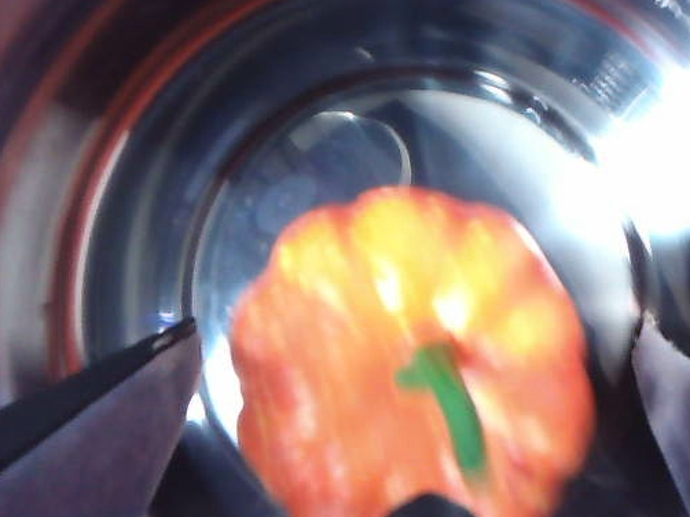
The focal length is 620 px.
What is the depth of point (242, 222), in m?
0.152
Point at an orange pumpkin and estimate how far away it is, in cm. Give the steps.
Position in the image: (389, 286)
Edges: (235, 367), (584, 367)
Apparent size = 584 - 235 = 349 px
Actual size ≈ 6.2 cm
Distance = focal length * actual size / apparent size = 620 * 6.2 / 349 = 11.0 cm
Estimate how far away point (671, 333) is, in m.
0.110
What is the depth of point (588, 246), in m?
0.141
